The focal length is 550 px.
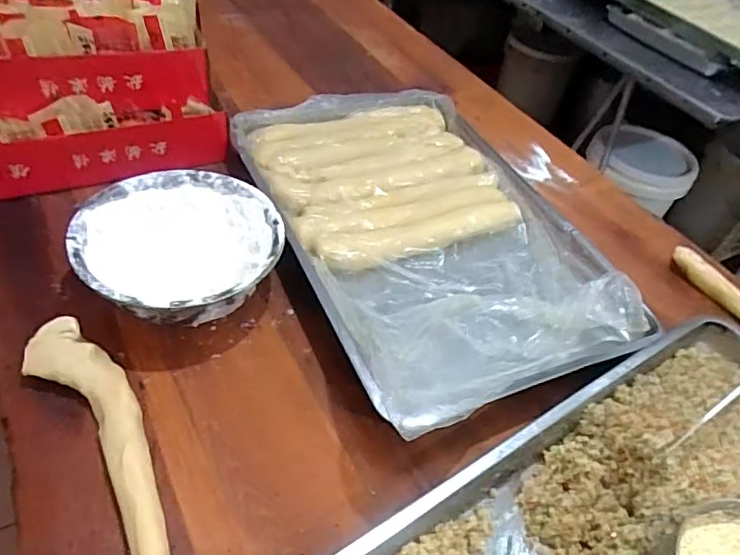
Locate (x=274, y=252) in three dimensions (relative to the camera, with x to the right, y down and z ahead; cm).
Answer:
(-10.7, -2.9, 62.0)

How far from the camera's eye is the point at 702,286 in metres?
0.80

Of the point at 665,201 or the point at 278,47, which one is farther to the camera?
the point at 665,201

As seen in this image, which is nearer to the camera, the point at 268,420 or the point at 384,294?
the point at 268,420

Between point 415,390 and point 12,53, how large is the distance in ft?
2.02

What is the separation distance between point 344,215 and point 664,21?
48.67 inches

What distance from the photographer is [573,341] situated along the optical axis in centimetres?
67.3

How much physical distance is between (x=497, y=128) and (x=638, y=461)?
0.73 metres

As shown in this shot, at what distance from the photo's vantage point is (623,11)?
156.7cm

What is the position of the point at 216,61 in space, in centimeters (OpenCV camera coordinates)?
(-29.7, -41.9, 107.1)

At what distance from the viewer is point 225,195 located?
70.6 cm

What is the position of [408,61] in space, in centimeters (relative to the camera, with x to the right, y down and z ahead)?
(8.8, -49.0, 125.3)

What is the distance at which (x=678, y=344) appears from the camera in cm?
66.6

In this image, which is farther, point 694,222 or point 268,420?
point 694,222

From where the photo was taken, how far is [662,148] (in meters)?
1.68

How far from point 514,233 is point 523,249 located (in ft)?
0.09

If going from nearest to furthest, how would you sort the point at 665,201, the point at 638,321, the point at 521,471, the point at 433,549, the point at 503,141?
the point at 433,549 → the point at 521,471 → the point at 638,321 → the point at 503,141 → the point at 665,201

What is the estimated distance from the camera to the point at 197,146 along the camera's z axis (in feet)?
2.66

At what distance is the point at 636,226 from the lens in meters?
0.91

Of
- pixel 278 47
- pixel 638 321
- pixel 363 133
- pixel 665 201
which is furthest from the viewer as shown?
pixel 665 201

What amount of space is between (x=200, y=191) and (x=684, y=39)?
4.275ft

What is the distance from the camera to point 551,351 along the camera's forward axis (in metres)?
0.67

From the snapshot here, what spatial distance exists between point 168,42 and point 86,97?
13.2cm
